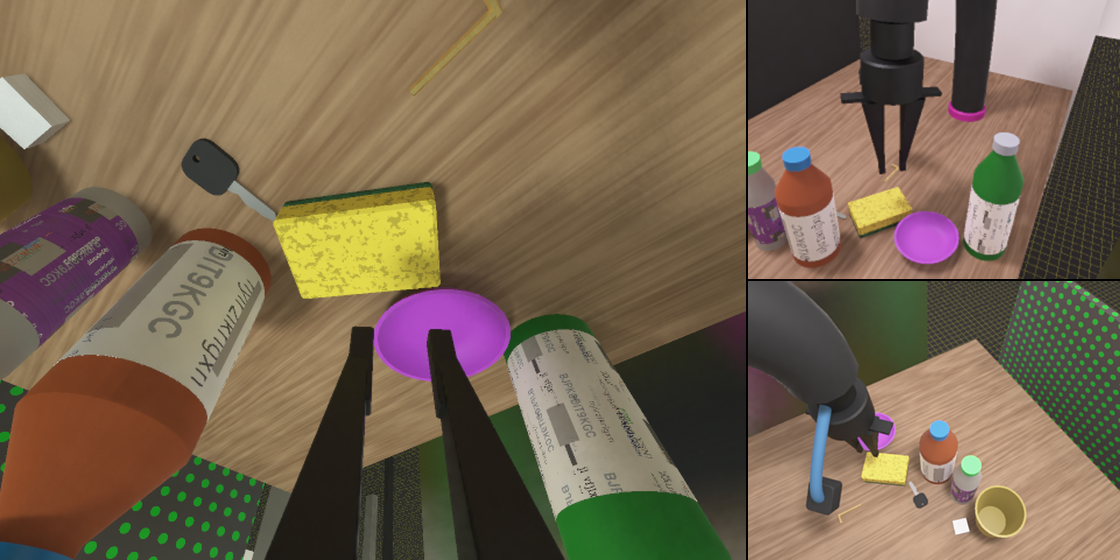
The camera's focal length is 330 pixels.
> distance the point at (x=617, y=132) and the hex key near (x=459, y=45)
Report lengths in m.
0.089
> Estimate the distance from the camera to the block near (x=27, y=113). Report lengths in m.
0.162
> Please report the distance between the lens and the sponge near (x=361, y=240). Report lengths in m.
0.179
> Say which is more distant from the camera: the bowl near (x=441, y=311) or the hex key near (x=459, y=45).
bowl
